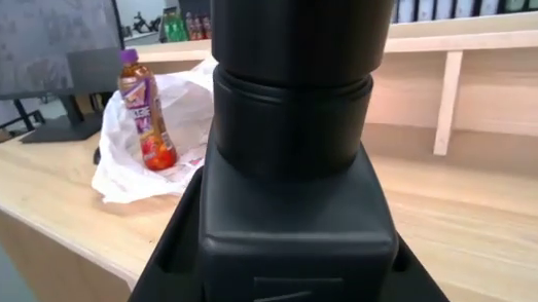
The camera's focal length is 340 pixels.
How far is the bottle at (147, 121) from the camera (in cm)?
62.0
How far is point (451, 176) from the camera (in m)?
0.497
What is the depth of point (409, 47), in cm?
49.7
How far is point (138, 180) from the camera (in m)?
0.628
